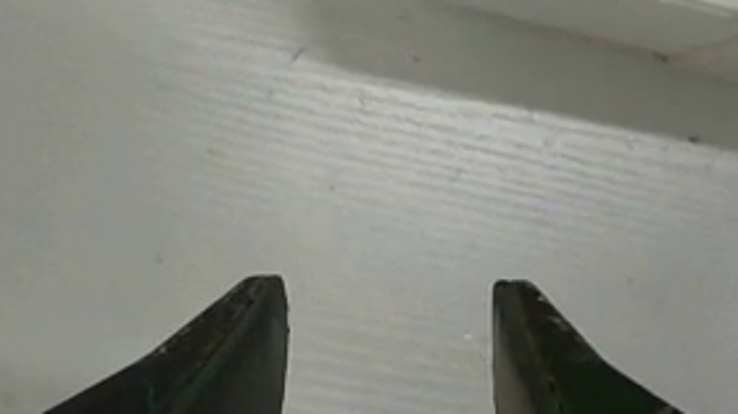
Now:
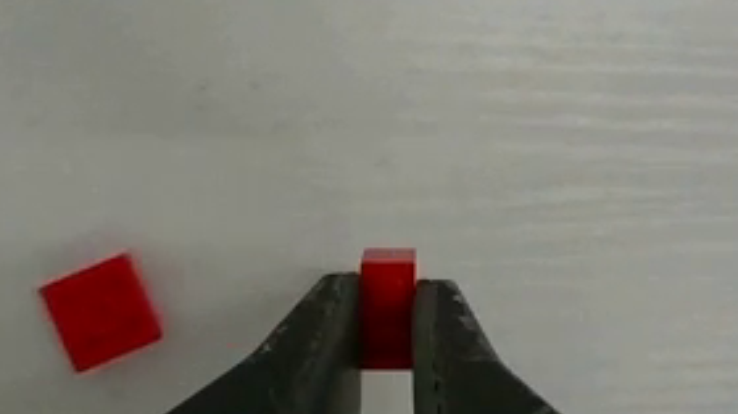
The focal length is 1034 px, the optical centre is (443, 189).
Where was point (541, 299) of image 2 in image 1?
out of view
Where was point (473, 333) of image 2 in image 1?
on the gripper
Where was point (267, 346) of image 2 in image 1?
on the gripper
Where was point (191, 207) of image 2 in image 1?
out of view
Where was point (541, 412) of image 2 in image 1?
on the gripper
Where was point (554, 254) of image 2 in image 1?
out of view
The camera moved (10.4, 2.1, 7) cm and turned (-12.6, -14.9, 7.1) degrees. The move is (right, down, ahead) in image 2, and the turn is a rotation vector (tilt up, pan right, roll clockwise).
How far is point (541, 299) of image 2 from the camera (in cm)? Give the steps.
Same point in image 1: out of view, so can't triangulate
Depth by eye ≈ 18.3 cm
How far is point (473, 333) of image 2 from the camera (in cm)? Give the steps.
Same point in image 1: it moves with the camera, so can't triangulate
Depth by eye ≈ 12.0 cm
